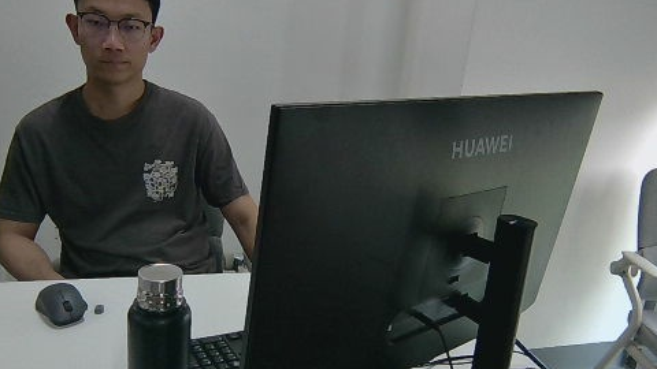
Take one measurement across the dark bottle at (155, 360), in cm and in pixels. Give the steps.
True size: about 6.5 cm
Opposite edges: (127, 360), (186, 360)
Size in pixels = 186 - 127 = 59 px
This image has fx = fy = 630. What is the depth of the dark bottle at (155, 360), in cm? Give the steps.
Depth = focal length * true size / size in pixels = 630 * 6.5 / 59 = 69.4 cm
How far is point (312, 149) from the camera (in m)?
0.510
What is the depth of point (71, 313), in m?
0.999
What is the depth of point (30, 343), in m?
0.942
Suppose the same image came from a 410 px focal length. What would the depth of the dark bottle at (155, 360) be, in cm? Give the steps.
Depth = focal length * true size / size in pixels = 410 * 6.5 / 59 = 45.2 cm
